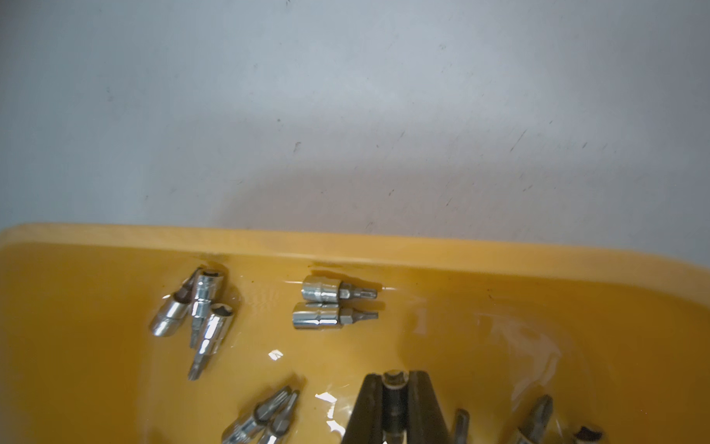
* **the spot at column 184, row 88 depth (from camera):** 16.6 centimeters
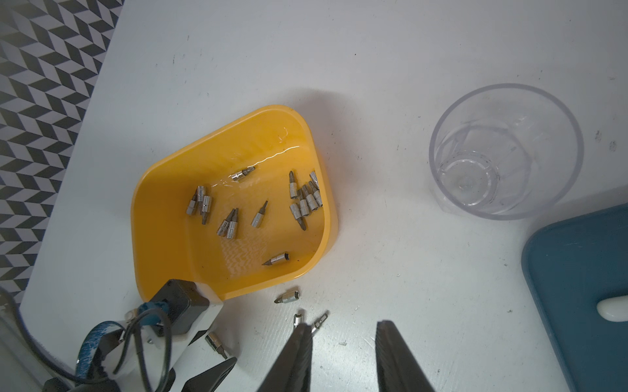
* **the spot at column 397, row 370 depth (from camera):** 6.3 centimeters
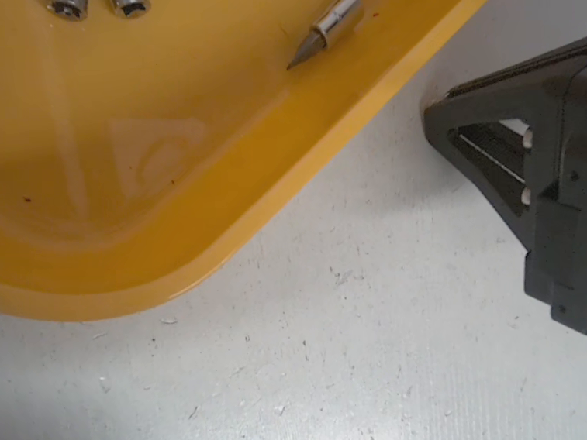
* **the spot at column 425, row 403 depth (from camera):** 24.0 centimeters
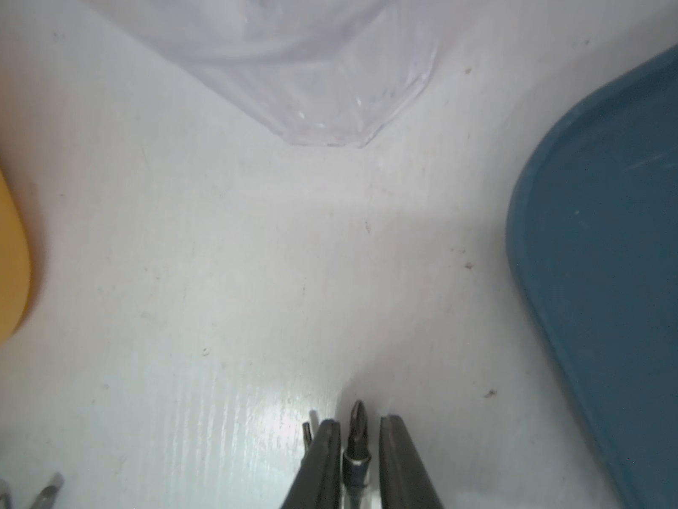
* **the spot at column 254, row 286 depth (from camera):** 10.4 centimeters
